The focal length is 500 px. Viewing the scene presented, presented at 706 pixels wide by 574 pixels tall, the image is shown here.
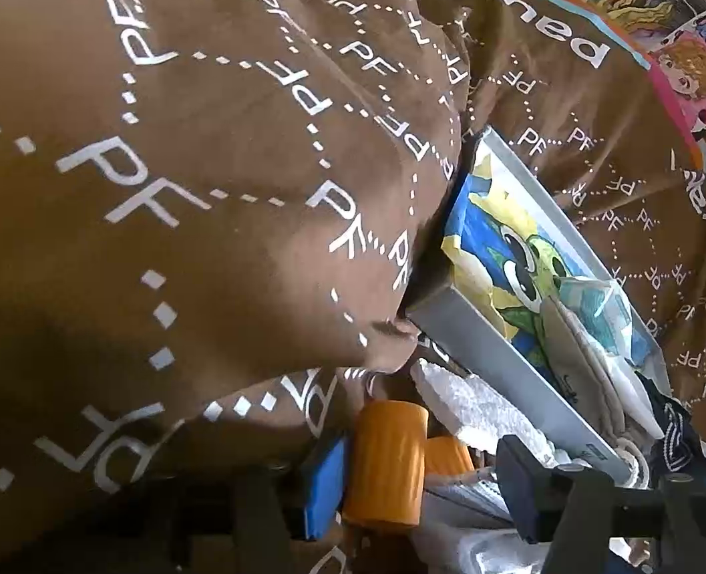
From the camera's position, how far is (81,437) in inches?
3.20

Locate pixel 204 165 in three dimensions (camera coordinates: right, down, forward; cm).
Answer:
(-4.2, -3.4, 13.2)

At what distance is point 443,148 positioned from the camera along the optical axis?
12.19 inches

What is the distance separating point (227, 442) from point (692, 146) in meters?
0.836

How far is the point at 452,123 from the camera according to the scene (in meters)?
0.338

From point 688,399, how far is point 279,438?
59.9cm

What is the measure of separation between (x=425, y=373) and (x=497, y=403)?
54mm

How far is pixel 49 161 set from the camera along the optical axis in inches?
3.42

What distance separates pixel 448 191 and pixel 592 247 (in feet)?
0.974

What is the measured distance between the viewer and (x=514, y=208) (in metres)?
0.466

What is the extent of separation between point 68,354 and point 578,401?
356mm

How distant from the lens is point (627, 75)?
57.1 centimetres

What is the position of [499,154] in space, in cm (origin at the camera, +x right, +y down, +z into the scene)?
(13.7, -12.9, 45.3)

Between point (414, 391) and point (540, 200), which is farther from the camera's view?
point (540, 200)

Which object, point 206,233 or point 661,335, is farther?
point 661,335

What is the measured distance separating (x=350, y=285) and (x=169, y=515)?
0.340 ft

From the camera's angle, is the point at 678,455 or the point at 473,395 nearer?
the point at 473,395

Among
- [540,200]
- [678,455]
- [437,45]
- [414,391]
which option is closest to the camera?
[414,391]

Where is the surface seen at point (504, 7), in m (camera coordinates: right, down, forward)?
(0.170, -0.344, 0.520)

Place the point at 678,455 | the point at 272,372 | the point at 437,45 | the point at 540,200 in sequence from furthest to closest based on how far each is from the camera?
the point at 540,200 → the point at 437,45 → the point at 678,455 → the point at 272,372

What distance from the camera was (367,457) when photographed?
14.3 centimetres

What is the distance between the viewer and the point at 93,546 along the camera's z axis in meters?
0.067

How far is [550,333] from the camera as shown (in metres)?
0.356
